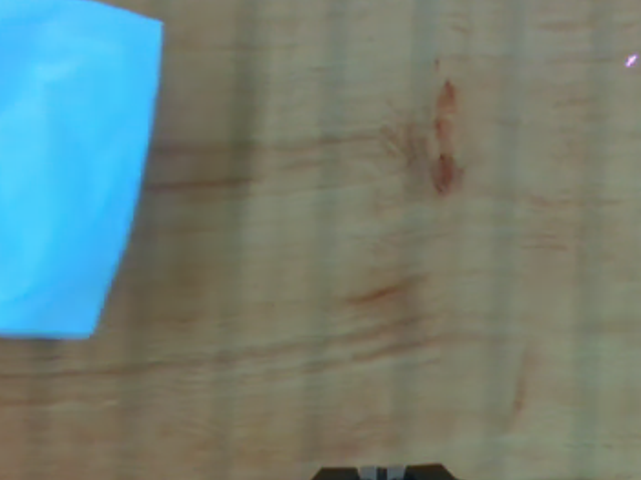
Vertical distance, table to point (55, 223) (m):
0.048
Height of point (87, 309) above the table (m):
0.033
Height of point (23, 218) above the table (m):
0.051
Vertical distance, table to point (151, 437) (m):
0.000
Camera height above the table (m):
0.367
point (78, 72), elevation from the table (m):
0.049
